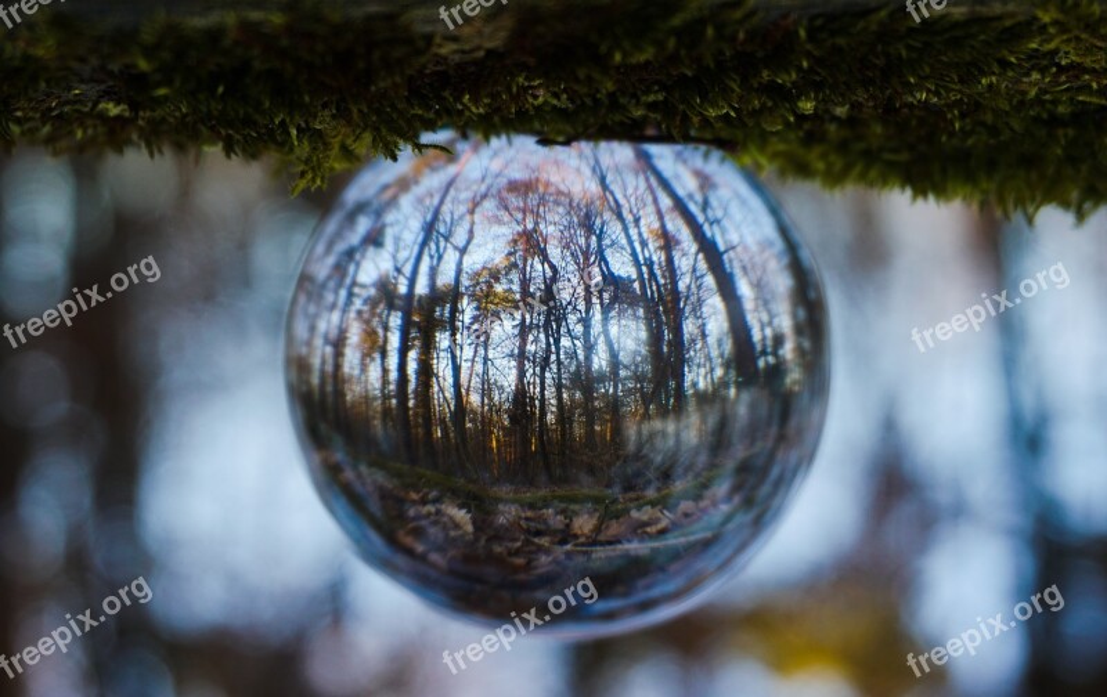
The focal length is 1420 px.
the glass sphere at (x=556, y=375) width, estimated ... 80mm
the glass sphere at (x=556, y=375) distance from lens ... 203mm
